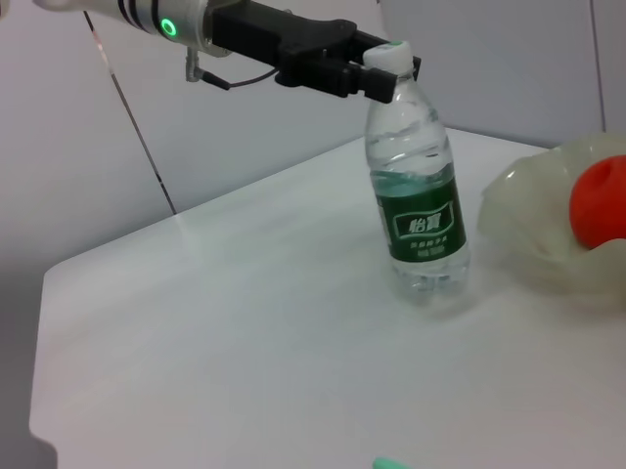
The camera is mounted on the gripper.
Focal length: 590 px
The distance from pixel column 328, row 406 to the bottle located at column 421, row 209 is 15.3 cm.
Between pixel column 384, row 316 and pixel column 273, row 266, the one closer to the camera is pixel column 384, row 316.
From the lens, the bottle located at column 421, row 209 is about 42.9 cm away.
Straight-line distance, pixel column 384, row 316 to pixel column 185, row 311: 21.7 cm.
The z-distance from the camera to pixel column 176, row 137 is 85.7 cm.
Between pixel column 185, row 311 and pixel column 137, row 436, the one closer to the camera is pixel column 137, row 436.
